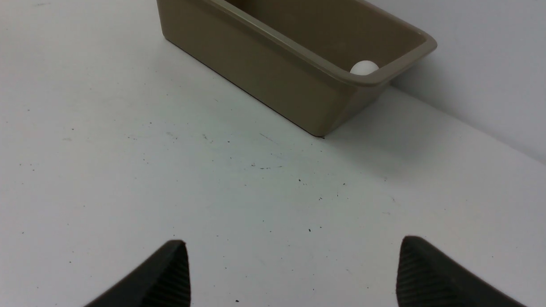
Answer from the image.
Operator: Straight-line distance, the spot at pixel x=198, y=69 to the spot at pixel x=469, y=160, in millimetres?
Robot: Roughly 339 mm.
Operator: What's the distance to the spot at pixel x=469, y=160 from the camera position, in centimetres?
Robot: About 48.4 cm.
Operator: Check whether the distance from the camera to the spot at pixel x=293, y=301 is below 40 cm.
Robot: Yep
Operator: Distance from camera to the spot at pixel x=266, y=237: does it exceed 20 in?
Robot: Nope
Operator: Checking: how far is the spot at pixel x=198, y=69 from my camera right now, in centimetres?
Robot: About 47.3 cm from the camera.
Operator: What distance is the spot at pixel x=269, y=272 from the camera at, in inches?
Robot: It's about 11.3 in away.
